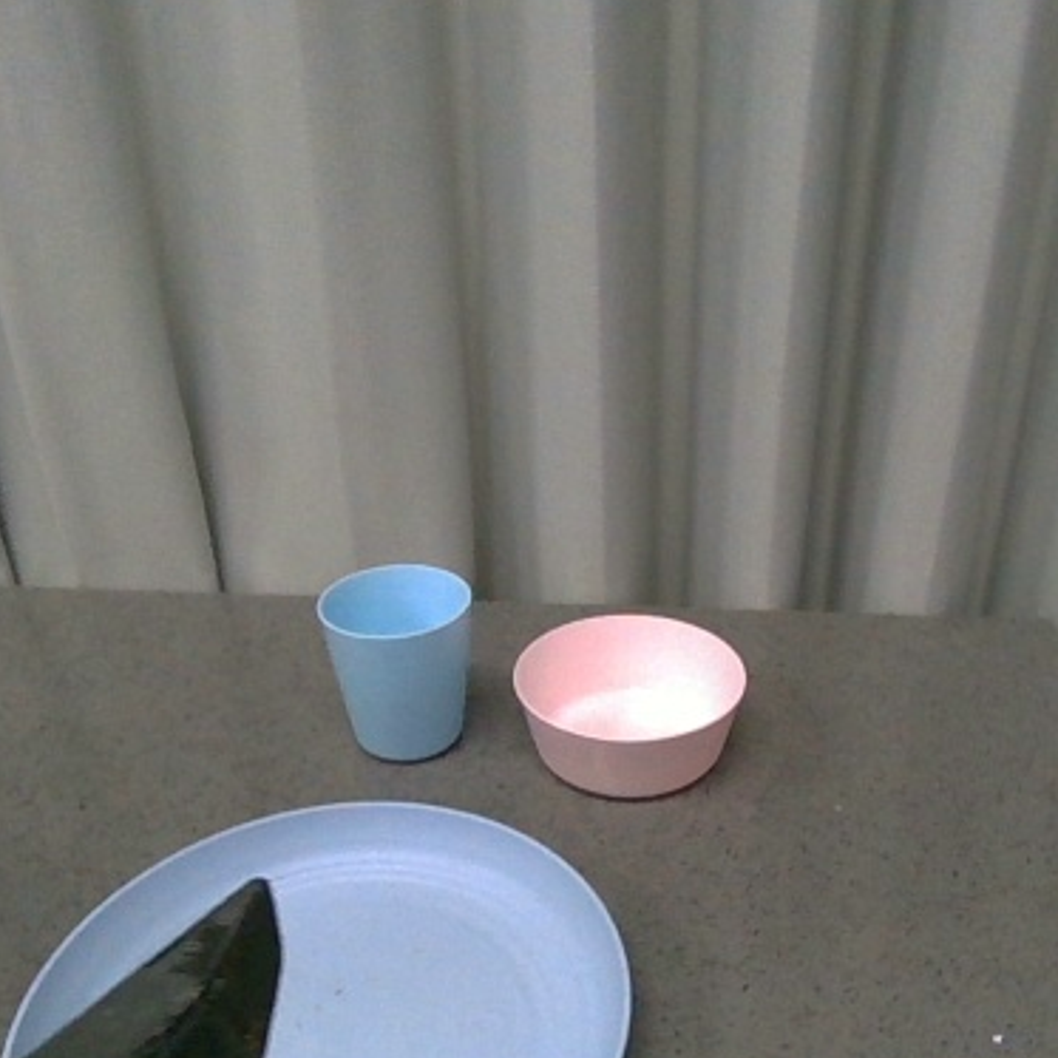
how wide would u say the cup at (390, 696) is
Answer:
It measures about 66 mm.
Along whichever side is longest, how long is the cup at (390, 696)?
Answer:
It's 104 mm long.
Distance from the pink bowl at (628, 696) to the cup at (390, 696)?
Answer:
Just about 140 mm.
